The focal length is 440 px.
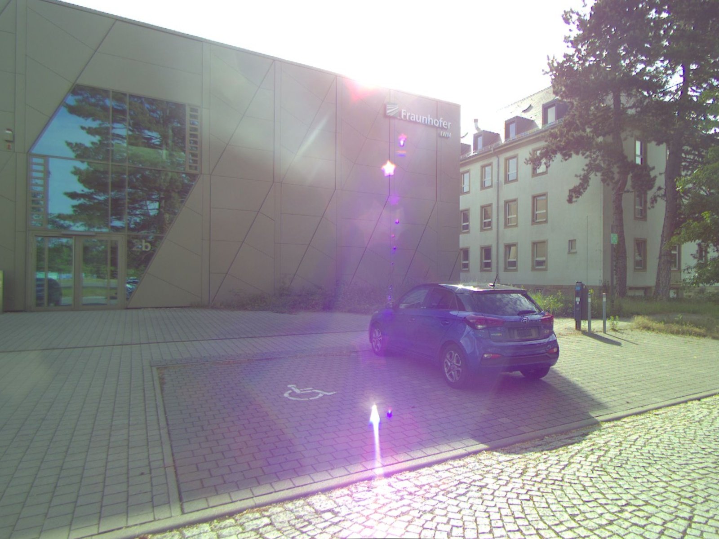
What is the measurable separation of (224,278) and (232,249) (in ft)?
3.80

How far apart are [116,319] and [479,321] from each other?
10727mm

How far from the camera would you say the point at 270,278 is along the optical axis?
60.6ft

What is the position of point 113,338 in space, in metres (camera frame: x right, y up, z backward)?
(-5.23, -1.41, -9.85)

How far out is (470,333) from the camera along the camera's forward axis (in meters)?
6.12

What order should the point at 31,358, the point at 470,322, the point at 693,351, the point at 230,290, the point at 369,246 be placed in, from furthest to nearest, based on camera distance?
1. the point at 369,246
2. the point at 230,290
3. the point at 693,351
4. the point at 31,358
5. the point at 470,322

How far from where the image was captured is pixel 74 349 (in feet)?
27.9

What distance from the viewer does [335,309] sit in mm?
16157

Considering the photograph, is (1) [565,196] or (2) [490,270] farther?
(2) [490,270]

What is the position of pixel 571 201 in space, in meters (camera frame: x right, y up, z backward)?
(14.78, 4.54, -29.93)

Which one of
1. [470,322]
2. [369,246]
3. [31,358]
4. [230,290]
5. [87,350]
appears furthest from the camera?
[369,246]

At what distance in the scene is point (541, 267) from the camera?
32271 mm

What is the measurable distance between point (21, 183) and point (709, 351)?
19751mm

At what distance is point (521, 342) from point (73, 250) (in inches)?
602

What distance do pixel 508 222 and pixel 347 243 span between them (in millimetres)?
19907

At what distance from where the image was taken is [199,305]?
54.2 feet

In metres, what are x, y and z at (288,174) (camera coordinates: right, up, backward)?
(-2.95, 3.81, -18.88)

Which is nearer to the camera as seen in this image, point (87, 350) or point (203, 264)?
point (87, 350)

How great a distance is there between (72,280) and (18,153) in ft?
13.6

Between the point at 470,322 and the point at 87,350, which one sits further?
the point at 87,350

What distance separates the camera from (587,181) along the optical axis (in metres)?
28.8

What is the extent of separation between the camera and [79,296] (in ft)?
51.7

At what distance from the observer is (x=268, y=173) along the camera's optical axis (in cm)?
1846
